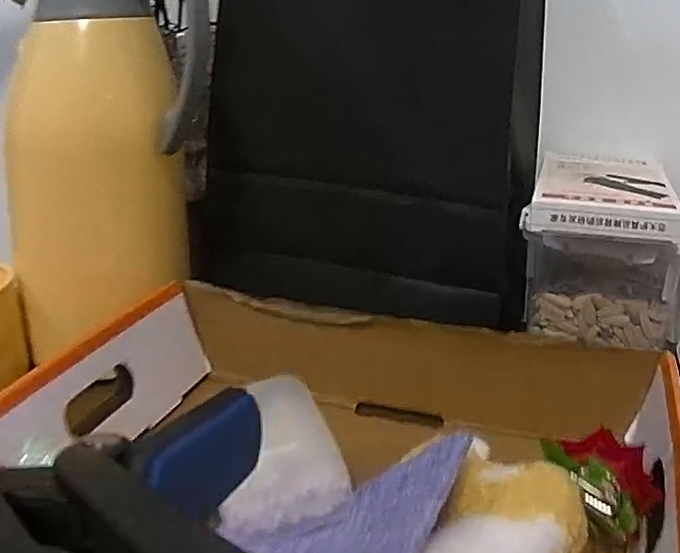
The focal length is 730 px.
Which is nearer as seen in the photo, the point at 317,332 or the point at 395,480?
the point at 395,480

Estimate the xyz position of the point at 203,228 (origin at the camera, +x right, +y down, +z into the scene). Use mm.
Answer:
(-117, -39, 616)

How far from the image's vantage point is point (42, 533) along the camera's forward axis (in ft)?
0.290

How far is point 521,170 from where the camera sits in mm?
498

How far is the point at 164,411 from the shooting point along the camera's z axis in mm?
466

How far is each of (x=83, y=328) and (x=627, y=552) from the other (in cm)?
37.9

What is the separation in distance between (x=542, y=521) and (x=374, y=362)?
0.658ft

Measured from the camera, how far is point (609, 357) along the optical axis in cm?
41.1

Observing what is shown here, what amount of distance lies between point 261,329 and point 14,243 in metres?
0.199

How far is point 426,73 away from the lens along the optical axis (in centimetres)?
49.6

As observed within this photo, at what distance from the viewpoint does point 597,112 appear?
56.0cm

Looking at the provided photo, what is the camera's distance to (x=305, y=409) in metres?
0.378

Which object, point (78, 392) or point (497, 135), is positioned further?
point (497, 135)

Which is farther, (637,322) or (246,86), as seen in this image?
(246,86)

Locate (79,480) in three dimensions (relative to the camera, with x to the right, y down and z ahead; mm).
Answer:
(-34, 25, 86)

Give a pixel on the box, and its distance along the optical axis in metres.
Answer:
(419, 359), 0.457 metres

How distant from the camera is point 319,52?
53.3 cm

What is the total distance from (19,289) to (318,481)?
0.296 metres
